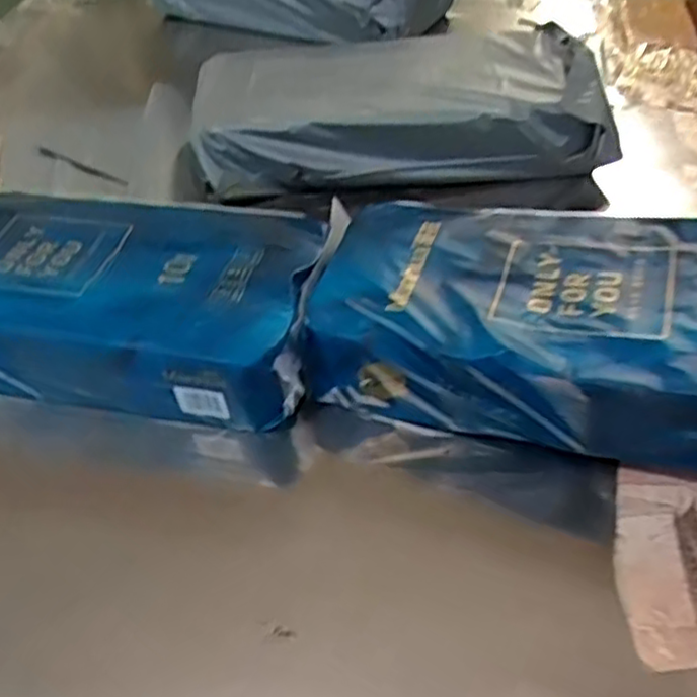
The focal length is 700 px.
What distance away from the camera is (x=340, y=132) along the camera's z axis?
0.89m

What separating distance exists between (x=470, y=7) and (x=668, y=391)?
1.21m

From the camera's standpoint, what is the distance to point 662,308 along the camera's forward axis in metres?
0.62

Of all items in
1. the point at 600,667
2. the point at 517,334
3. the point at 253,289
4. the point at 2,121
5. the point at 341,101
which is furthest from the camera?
the point at 2,121

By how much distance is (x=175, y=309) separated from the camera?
678 mm

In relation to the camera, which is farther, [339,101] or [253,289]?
[339,101]

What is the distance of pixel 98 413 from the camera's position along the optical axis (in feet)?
2.43

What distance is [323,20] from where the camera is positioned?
1158 mm

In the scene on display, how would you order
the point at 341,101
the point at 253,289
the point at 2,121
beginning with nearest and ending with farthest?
1. the point at 253,289
2. the point at 341,101
3. the point at 2,121

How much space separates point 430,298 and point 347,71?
1.556 feet

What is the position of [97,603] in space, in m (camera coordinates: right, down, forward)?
(-0.235, 0.239, 0.656)

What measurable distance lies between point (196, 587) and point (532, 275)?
433 mm

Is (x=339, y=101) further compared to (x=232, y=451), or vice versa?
(x=339, y=101)

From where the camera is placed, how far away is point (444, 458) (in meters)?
0.72

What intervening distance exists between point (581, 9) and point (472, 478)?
926 millimetres

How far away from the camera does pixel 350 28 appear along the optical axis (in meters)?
1.13

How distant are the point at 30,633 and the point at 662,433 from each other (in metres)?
0.59

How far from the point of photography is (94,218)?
0.78 meters

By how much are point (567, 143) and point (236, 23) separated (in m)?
0.70

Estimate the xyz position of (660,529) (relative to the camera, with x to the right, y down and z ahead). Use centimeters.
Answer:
(26.9, 15.6, 60.3)

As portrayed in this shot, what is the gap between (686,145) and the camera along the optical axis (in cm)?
100.0

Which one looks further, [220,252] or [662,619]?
[220,252]

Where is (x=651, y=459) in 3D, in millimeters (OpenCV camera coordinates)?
(268, 98, 618)
